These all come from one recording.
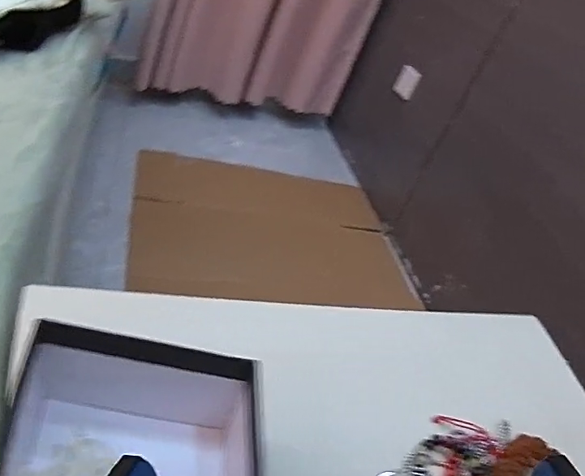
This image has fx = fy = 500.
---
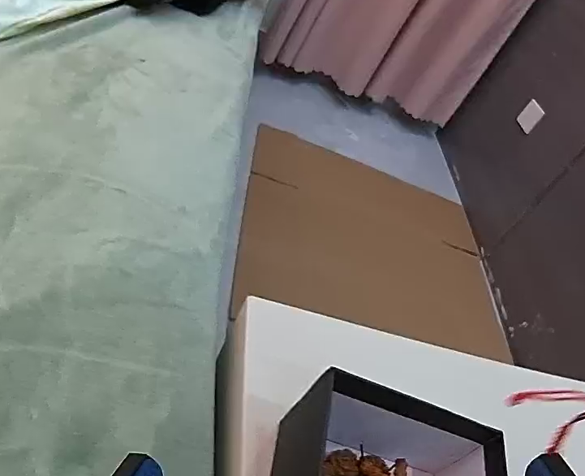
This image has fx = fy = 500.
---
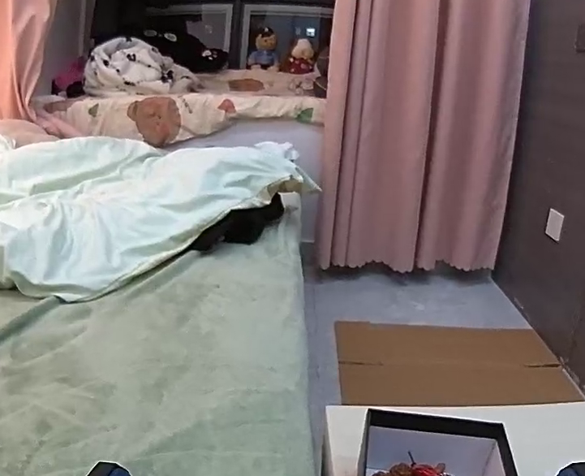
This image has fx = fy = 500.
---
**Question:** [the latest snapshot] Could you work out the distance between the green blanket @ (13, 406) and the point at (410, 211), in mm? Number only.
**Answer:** 1535

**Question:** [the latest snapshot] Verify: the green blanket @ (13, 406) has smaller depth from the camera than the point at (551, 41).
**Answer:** Yep.

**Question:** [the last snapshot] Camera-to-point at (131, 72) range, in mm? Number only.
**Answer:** 1899

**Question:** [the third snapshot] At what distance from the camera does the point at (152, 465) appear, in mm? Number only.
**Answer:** 351

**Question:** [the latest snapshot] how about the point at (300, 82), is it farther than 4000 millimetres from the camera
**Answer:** Nope.

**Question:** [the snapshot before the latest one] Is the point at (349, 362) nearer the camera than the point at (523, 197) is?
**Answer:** Yep.

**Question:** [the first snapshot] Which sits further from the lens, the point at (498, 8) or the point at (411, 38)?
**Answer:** point at (411, 38)

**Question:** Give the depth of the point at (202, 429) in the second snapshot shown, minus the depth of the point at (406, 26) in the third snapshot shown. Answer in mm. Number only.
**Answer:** -1349

